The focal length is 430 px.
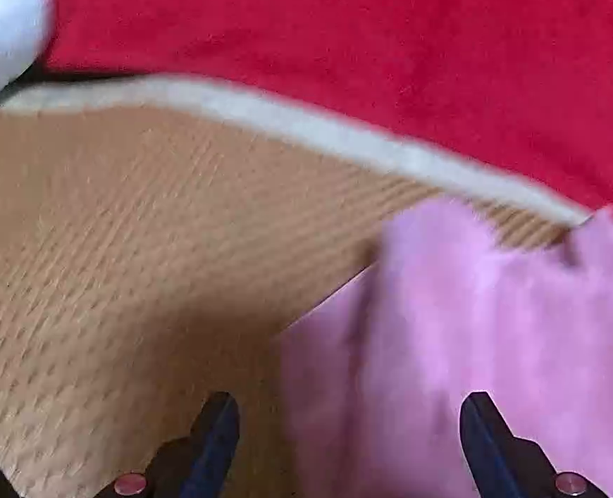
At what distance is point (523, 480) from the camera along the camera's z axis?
7.1 cm

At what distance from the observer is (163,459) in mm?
85

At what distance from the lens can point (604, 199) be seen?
318mm

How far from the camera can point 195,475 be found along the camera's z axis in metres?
0.081

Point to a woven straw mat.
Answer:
[65, 262]

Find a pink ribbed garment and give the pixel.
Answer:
(559,367)
